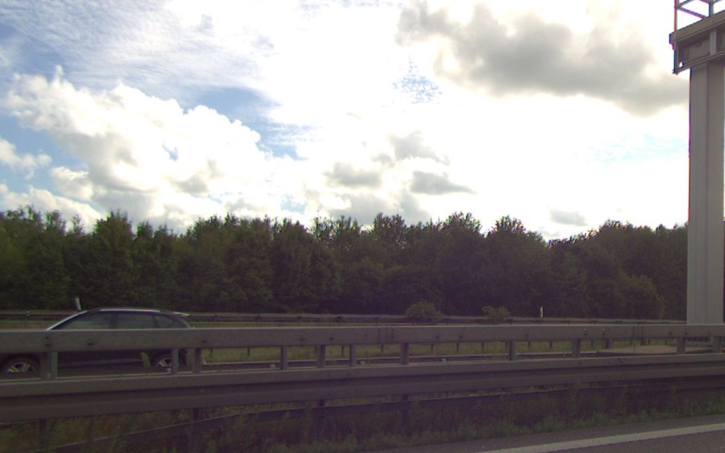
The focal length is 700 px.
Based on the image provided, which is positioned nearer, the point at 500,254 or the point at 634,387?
the point at 634,387

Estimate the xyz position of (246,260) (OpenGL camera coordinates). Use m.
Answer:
(-8.37, -2.48, -52.27)

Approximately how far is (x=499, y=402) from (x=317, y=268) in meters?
47.9

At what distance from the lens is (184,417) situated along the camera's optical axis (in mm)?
7147

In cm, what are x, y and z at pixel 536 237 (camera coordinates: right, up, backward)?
(1624, -95, -6386)

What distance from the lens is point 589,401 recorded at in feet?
30.9

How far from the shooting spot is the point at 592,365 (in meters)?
8.87

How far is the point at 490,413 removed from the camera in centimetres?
826

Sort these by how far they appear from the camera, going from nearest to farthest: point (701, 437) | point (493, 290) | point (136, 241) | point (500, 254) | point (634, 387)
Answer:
point (701, 437) < point (634, 387) < point (136, 241) < point (493, 290) < point (500, 254)

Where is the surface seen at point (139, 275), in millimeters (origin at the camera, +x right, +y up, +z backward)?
(-16003, -3495, -52365)

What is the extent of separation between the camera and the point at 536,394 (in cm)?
876

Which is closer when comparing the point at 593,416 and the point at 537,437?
the point at 537,437

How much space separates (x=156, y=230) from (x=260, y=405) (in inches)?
1915

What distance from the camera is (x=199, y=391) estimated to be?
665 cm

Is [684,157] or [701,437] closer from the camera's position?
[701,437]

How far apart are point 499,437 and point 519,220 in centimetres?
5769

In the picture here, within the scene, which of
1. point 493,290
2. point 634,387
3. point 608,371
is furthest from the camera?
point 493,290

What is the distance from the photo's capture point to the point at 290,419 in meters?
7.46

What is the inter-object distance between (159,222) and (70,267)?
8.58 m

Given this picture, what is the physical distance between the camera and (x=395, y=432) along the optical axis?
7298 millimetres

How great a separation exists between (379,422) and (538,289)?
57.2m

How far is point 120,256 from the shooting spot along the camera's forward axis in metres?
52.5

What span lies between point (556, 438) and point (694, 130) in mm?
6896
